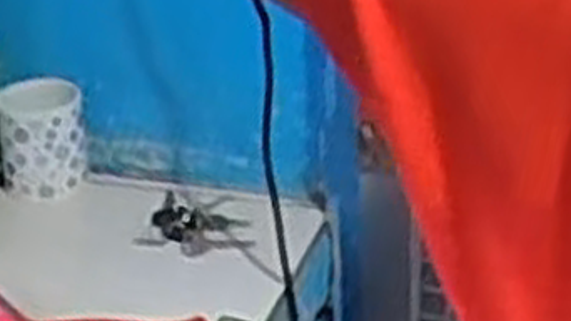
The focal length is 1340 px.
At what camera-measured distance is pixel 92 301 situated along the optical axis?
1.302 meters

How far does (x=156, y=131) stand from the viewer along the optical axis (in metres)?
1.385

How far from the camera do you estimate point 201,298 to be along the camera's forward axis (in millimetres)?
1290

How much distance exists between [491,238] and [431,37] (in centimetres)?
4.6

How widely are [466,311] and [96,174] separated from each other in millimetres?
1158

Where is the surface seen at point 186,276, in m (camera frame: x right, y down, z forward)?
(-0.093, 0.108, 1.265)

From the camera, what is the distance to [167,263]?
126.9cm

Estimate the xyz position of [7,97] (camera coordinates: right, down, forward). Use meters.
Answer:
(-0.286, -0.065, 1.385)

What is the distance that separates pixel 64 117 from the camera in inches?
53.14

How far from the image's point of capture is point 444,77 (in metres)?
0.267

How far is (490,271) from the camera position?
288 millimetres

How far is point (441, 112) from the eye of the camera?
0.270m

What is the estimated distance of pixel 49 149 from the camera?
133.8cm

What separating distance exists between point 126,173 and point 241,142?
148 millimetres

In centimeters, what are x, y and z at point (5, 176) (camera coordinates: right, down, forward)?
(-27.9, 1.6, 134.6)

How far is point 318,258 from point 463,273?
3.238ft

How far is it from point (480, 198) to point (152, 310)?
3.447 feet
